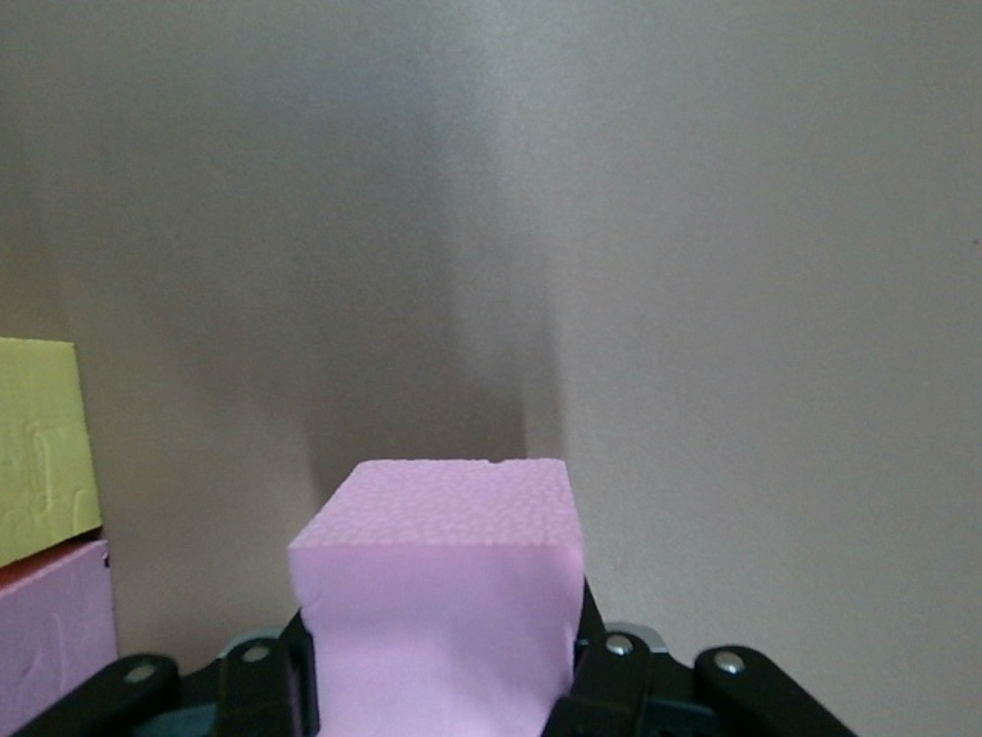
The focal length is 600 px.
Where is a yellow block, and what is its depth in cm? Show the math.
Location: (39, 446)
Endpoints: (51, 341), (51, 545)
Span in the image = 545 - 341 = 204 px
Physical span ≈ 6.4 cm
Distance from the camera = focal length * physical span / span in the image = 600 * 6.4 / 204 = 18.8 cm
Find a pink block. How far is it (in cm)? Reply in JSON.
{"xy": [54, 630], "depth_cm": 17.4}
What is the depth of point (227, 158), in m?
0.205
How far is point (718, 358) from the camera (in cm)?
21.3
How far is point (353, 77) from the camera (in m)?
0.206
